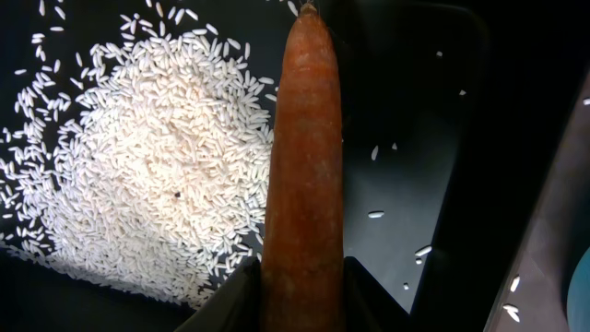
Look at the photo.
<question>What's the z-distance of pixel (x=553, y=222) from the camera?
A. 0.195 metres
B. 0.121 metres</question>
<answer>B. 0.121 metres</answer>
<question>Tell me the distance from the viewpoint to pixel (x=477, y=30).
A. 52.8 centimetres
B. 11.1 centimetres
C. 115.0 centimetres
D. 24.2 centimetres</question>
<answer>B. 11.1 centimetres</answer>
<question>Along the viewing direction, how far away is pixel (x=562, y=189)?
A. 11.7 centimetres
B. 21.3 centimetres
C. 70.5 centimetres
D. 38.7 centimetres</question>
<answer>A. 11.7 centimetres</answer>
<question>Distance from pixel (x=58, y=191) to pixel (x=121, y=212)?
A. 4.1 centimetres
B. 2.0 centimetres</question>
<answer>A. 4.1 centimetres</answer>
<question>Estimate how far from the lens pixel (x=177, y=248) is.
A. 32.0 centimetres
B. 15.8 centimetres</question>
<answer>B. 15.8 centimetres</answer>
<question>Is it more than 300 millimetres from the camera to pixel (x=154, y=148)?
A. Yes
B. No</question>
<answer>B. No</answer>
